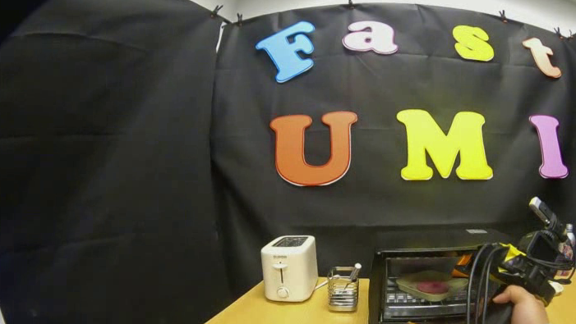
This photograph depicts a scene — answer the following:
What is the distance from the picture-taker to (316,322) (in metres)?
0.458

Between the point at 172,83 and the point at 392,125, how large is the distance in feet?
2.652

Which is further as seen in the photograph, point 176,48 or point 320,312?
point 176,48

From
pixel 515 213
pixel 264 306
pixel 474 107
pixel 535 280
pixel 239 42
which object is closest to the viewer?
pixel 535 280

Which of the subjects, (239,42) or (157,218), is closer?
(157,218)

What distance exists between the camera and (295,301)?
572 mm

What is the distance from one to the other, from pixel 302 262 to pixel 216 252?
469mm

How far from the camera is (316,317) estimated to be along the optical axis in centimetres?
48.3

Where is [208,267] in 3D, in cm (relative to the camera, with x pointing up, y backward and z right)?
(-42.5, -87.7, -31.5)

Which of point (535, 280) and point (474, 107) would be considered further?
point (474, 107)

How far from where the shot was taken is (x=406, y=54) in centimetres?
89.7

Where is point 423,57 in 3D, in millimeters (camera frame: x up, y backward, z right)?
(511, -876, 495)

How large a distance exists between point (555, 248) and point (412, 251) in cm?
25.9

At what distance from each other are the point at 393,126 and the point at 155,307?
108.6 centimetres

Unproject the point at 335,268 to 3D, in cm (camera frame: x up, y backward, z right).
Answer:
(-31.1, -61.6, 11.8)

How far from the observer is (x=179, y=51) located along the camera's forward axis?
35.03 inches

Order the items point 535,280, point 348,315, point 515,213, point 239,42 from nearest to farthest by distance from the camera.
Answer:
point 535,280, point 348,315, point 515,213, point 239,42

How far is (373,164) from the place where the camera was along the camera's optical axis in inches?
33.89

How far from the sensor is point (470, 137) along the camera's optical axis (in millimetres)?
770

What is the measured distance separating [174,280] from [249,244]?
326 mm

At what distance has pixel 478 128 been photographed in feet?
2.508

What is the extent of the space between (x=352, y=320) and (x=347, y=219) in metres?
0.431

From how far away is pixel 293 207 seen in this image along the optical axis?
0.907 metres
